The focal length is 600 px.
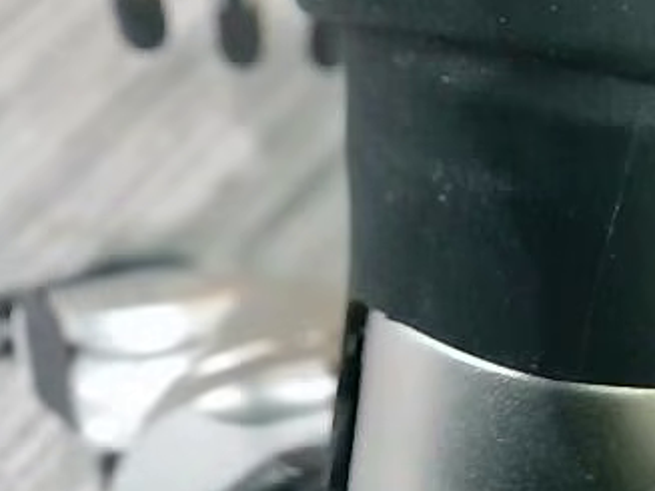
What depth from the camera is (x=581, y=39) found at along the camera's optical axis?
6.2 cm

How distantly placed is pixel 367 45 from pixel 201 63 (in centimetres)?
52.8

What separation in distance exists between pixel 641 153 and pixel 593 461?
37 mm

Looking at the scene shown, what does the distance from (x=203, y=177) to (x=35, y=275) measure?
0.17 metres

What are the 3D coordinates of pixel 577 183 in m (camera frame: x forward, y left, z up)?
(0.069, -0.027, 0.007)

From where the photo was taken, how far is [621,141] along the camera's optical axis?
6.6 centimetres

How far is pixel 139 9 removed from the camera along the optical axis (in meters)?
0.16

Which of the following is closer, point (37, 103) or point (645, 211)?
point (645, 211)

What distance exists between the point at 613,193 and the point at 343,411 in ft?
0.22

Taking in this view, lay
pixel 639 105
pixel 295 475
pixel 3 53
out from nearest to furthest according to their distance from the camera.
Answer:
pixel 639 105
pixel 295 475
pixel 3 53

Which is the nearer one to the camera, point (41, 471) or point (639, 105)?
point (639, 105)

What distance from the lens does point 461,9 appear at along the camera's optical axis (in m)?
0.07

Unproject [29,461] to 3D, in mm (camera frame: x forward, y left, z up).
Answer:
(527, 258, -185)

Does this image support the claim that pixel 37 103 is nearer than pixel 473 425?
No

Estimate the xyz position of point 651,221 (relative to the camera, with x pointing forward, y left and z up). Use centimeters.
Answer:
(7.0, -3.4, 0.3)

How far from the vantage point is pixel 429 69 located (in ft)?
0.23

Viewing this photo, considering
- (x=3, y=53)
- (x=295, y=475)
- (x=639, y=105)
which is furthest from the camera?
(x=3, y=53)

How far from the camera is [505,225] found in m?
0.07

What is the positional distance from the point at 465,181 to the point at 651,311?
0.96 inches

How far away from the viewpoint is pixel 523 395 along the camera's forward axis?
0.258 ft

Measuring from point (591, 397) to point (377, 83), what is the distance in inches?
1.75

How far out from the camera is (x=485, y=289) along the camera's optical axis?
7.6cm

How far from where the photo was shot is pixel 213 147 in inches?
22.35
